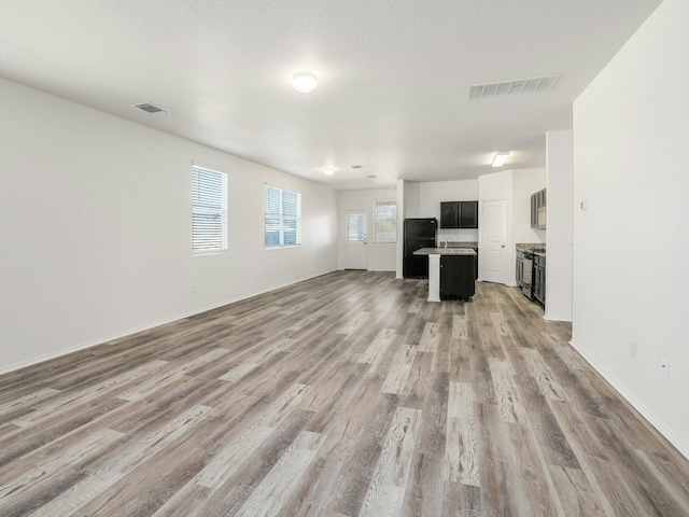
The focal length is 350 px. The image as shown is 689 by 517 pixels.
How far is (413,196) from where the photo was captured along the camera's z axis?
9867mm

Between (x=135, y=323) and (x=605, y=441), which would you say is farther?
(x=135, y=323)

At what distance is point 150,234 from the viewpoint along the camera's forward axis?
181 inches

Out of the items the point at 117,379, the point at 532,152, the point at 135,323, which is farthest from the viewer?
the point at 532,152

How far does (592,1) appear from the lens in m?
2.15

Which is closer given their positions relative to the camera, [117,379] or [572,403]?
[572,403]

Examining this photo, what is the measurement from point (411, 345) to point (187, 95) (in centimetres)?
347

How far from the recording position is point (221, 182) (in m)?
6.00

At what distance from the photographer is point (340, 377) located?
2.98 meters

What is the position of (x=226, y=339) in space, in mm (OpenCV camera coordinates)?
(-1346, 928, 4039)

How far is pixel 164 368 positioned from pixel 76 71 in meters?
2.67

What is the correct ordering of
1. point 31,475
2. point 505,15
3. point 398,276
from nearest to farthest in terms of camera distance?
1. point 31,475
2. point 505,15
3. point 398,276

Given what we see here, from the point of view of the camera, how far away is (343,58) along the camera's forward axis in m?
2.82

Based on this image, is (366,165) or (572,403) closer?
(572,403)

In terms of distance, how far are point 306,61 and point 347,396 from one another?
2658 millimetres

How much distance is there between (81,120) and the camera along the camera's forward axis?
12.3 feet

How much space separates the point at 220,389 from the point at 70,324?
2100 mm

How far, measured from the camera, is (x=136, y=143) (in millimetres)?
4375

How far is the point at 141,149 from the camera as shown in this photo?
4.45 metres

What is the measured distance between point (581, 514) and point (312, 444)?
1.30 m

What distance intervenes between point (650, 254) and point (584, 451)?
1294 millimetres

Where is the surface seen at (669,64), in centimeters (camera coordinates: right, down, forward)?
(190, -114, 207)

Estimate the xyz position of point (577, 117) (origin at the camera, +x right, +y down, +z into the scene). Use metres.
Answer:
(2.45, -1.48, 3.72)
